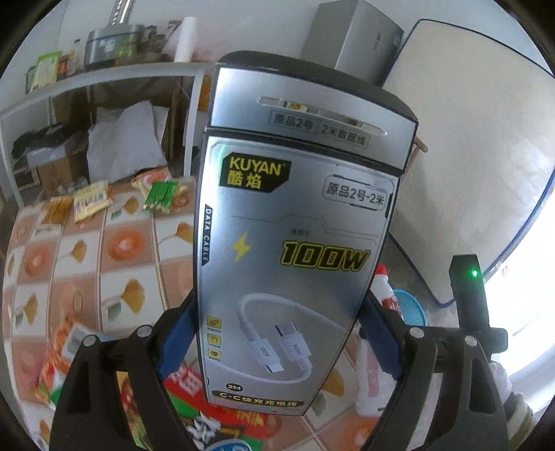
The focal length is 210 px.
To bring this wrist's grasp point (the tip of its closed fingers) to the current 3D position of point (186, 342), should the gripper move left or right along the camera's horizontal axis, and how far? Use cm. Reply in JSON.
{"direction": "left", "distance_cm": 4.1}

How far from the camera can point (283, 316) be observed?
9.3 cm

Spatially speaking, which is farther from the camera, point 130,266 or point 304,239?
point 130,266

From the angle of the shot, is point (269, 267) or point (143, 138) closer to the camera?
point (269, 267)

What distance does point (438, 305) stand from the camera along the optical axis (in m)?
1.013

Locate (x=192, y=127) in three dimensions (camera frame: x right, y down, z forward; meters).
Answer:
(-0.322, -0.402, 0.695)

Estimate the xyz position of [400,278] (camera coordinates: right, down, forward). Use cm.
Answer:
(72.5, 26.9, 108.8)

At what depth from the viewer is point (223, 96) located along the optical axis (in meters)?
0.061

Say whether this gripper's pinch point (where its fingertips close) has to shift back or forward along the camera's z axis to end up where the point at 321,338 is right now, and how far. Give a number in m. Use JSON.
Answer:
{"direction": "back", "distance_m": 0.032}

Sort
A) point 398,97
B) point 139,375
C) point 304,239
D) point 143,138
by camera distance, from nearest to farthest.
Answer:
point 139,375 → point 304,239 → point 143,138 → point 398,97

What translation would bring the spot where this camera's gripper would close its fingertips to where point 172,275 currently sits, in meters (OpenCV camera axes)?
(-0.143, 0.024, 0.134)

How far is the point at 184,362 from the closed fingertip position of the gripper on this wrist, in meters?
0.159

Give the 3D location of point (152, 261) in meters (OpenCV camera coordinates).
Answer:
(-0.181, 0.041, 0.269)

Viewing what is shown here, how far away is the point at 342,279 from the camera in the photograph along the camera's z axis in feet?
0.291

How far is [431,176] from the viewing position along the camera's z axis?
41.00 inches

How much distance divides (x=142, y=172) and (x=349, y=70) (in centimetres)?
164.9

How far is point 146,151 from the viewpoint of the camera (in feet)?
3.499

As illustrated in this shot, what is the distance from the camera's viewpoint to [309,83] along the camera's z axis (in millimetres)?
59

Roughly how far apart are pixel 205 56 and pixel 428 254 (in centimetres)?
154.0

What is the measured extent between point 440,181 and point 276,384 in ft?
4.545

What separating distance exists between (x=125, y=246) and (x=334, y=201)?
12.68 inches

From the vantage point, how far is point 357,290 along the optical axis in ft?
0.299

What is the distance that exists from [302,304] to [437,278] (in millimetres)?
1402

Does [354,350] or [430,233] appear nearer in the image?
[354,350]

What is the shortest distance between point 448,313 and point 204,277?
60.59 inches

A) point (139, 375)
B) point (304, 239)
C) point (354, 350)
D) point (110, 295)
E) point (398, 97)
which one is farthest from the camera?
point (398, 97)

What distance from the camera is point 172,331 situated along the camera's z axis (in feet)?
0.239
